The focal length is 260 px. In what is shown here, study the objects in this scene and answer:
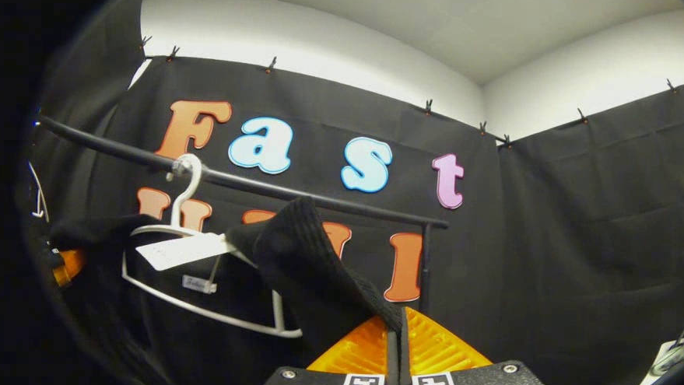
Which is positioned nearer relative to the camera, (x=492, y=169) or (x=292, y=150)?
(x=292, y=150)

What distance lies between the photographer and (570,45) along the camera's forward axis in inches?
44.47

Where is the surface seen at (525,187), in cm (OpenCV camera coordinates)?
(99.2, -3.2, 108.8)

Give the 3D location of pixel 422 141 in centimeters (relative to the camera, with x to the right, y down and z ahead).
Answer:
(37.5, -27.7, 110.3)

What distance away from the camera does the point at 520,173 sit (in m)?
1.14

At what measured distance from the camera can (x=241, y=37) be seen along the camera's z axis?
1.36m

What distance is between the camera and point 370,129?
3.423 ft

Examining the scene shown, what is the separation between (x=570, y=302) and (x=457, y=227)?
28.90 inches

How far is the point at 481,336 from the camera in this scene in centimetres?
88.3

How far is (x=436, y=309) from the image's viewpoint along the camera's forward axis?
87.7 cm

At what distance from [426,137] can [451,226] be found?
498 millimetres

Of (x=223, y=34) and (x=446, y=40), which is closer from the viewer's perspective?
(x=223, y=34)

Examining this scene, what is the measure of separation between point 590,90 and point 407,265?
1979 millimetres

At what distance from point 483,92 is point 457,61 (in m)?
0.47

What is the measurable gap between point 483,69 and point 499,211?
183.2 centimetres

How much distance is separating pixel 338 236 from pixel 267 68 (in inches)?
35.86

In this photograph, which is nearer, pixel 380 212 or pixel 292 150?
pixel 380 212

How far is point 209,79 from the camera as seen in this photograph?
2.976 ft

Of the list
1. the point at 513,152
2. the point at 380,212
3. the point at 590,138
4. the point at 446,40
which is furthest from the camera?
the point at 446,40

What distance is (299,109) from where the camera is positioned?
0.99 meters

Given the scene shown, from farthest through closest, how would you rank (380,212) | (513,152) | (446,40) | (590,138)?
(446,40) > (513,152) > (590,138) > (380,212)

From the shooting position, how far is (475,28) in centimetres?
149.3

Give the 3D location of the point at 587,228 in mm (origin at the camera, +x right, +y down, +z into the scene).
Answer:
(1095, 199, 709)
